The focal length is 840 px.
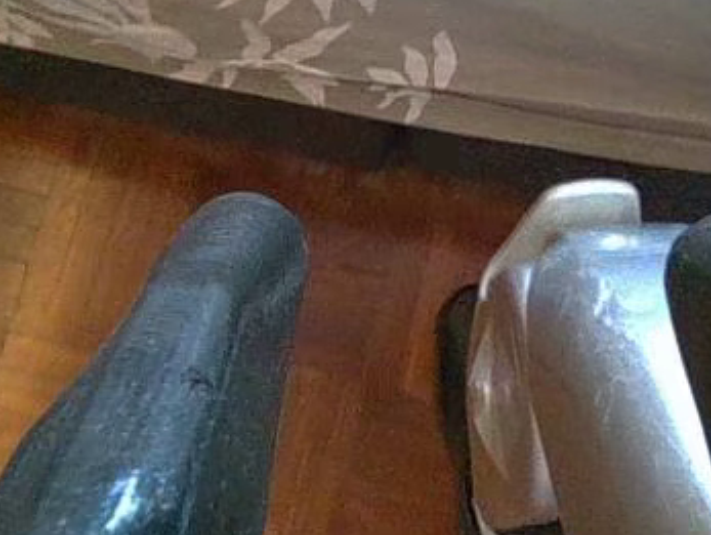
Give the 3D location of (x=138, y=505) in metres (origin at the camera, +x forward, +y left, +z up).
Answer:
(0.058, 0.014, -0.016)

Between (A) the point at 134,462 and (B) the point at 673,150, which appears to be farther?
(B) the point at 673,150

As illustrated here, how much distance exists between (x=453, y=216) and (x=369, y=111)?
0.25 m

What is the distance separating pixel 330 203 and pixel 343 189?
1.4 centimetres

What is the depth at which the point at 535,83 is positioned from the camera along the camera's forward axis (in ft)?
1.07

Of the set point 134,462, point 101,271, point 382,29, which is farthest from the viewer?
point 101,271

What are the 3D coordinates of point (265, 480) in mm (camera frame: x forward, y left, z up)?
(86, 9, -21)

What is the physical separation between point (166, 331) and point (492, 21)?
0.25 meters

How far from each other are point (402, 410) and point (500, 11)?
1.259ft

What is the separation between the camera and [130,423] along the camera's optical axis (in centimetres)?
6.2

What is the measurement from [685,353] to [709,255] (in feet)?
0.05

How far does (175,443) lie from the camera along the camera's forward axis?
61mm

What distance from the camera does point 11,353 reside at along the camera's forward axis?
2.067 feet

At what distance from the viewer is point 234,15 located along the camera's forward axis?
329 mm

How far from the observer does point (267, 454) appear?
8.6 centimetres

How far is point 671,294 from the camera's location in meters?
0.10

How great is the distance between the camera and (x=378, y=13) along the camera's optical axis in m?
0.31

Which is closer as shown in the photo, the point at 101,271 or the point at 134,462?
the point at 134,462

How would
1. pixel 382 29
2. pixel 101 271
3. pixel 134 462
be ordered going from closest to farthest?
pixel 134 462
pixel 382 29
pixel 101 271

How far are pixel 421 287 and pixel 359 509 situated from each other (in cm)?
16.6

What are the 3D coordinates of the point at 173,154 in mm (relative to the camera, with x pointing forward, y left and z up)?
(637, 137, 86)

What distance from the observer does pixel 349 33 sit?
32.6cm

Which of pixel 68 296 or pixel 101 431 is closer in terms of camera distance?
pixel 101 431
